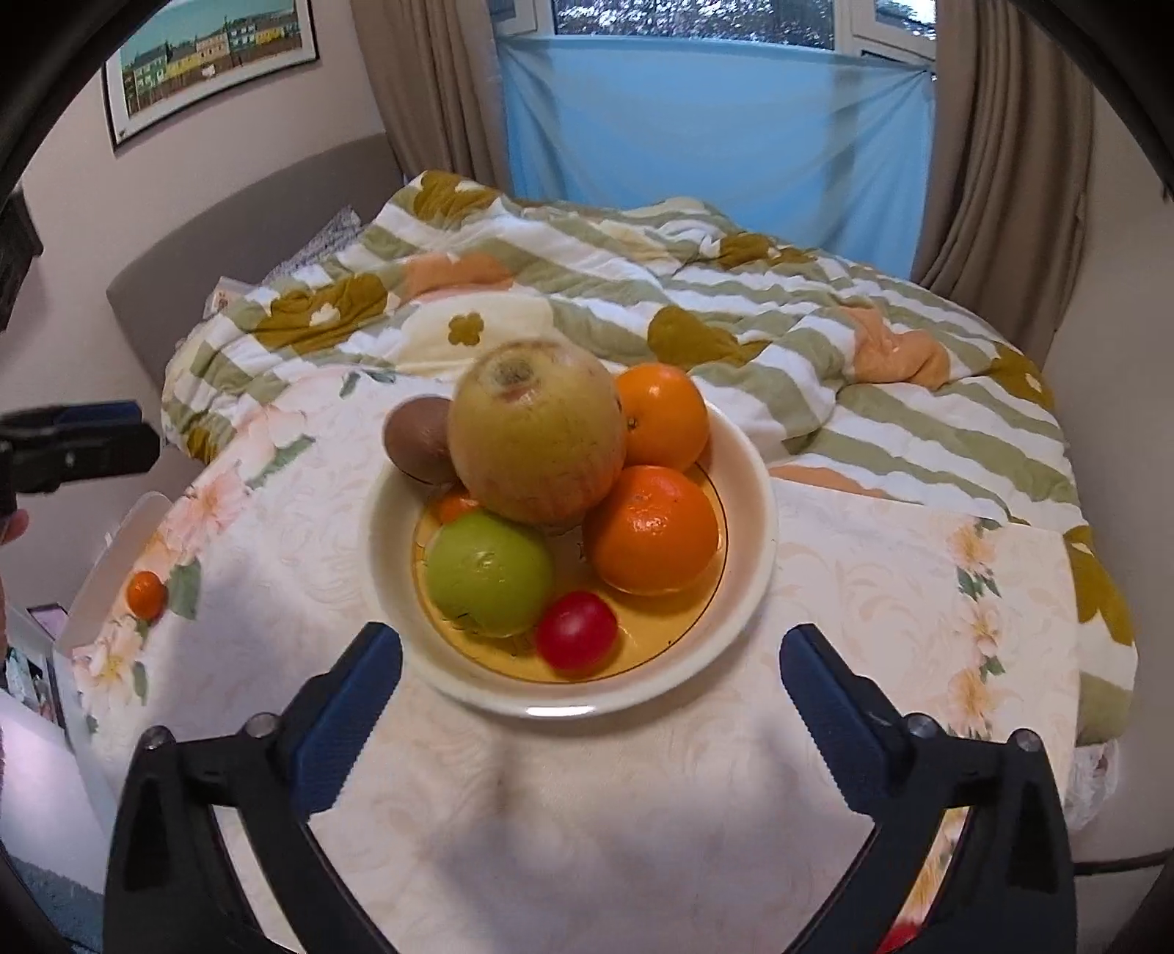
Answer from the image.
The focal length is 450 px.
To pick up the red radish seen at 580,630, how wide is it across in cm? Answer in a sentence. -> The red radish seen at 580,630 measures 3 cm across.
